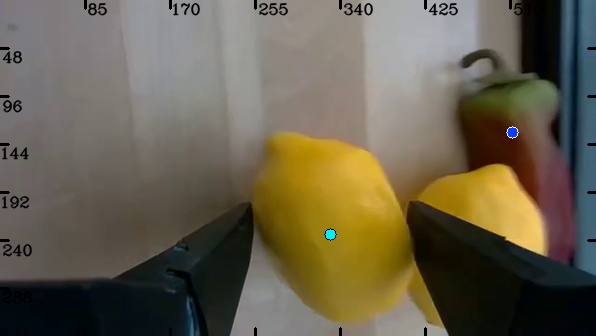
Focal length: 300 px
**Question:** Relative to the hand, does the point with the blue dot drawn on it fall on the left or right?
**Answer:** right

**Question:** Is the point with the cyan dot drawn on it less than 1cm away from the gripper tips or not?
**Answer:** nope

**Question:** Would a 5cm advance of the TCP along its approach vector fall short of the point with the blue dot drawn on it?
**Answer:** nope

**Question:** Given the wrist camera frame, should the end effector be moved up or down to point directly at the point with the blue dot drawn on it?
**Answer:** up

